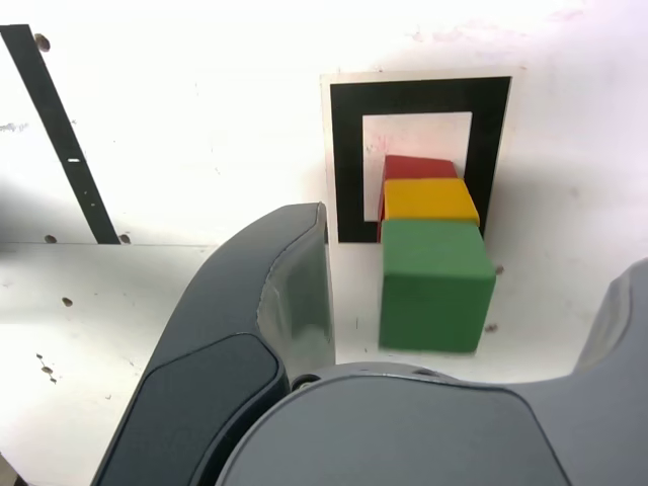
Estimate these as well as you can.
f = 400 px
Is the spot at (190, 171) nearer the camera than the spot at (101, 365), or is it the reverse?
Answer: In the depth comparison of the spot at (190, 171) and the spot at (101, 365), the closer one is the spot at (190, 171).
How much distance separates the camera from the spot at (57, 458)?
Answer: The z-distance from the camera to the spot at (57, 458) is 518 mm.
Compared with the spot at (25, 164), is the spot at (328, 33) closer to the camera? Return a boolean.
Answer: true
